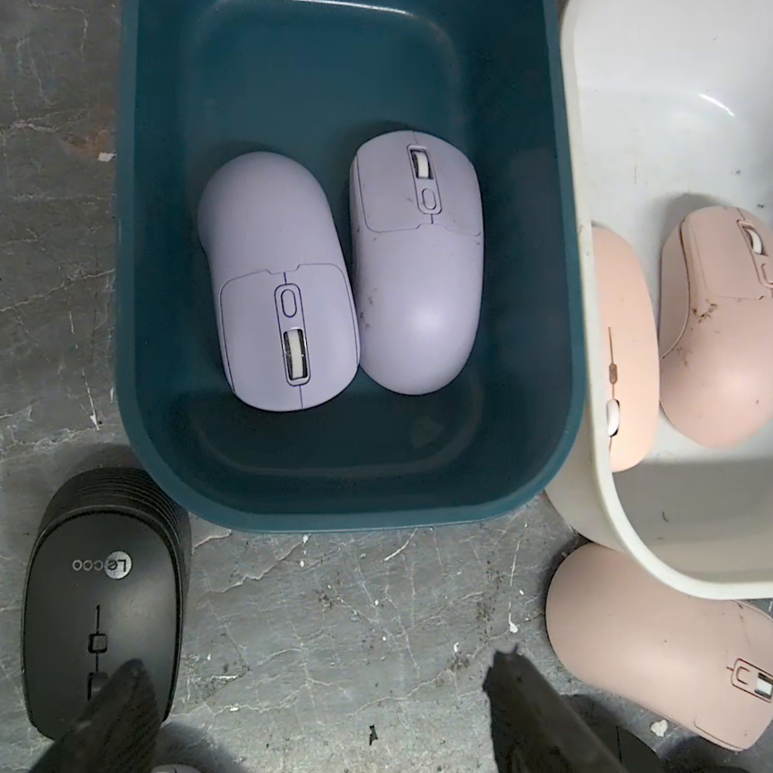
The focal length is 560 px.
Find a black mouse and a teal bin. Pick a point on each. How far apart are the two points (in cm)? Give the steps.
Black mouse: pixel (108, 564), depth ≈ 20.5 cm
Teal bin: pixel (312, 32), depth ≈ 27.2 cm
Difference across the image ≈ 23.5 cm
Depth difference = 27.2 - 20.5 = 6.7 cm
Distance = √(difference across the image² + depth difference²) = √(23.5² + 6.7²) = 24.4 cm
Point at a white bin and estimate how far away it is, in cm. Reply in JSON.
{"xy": [732, 88], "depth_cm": 28.7}
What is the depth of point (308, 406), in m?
0.235
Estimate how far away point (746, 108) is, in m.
0.291
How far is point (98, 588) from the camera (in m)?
0.204
